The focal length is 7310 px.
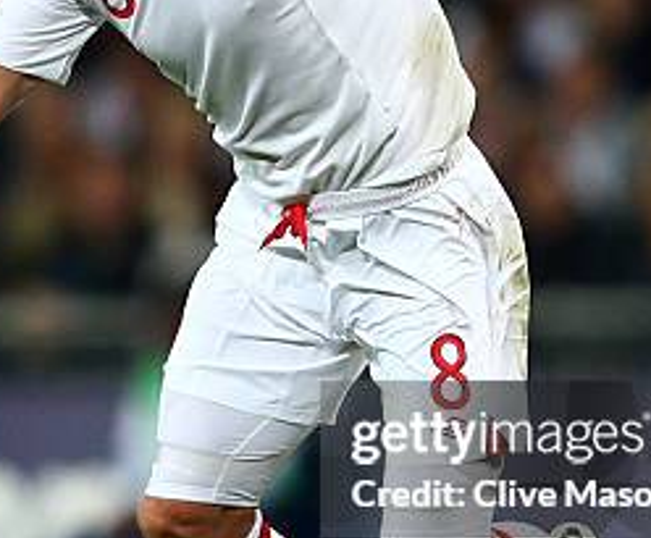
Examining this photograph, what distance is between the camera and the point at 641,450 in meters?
28.7

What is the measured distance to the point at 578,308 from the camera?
33.4 meters

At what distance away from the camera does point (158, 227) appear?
34.9 m

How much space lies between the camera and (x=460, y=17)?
1403 inches

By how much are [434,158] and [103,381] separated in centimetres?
1790

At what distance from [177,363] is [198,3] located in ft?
3.36

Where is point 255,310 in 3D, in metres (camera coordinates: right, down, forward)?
(-0.16, 0.10, 16.83)

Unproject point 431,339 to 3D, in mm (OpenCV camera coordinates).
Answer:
(238, 159, 16384)

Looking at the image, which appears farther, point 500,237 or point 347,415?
point 347,415

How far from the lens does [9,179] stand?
121ft

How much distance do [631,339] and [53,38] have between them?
1629 centimetres

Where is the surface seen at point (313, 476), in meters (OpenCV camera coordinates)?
(-0.05, 0.96, 33.98)

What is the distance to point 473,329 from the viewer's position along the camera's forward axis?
1653 centimetres

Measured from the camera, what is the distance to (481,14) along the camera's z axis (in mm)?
35581

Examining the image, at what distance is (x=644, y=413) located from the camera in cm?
3235

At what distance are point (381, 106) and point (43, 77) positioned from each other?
1.00 meters

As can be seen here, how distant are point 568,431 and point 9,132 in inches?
359

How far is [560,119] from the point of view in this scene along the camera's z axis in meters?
34.4

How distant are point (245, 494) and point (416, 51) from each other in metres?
1.10

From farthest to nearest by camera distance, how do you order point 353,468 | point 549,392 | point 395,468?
point 549,392, point 353,468, point 395,468

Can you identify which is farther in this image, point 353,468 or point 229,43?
point 353,468

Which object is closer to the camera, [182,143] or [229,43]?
[229,43]

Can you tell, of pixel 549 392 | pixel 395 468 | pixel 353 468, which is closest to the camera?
pixel 395 468
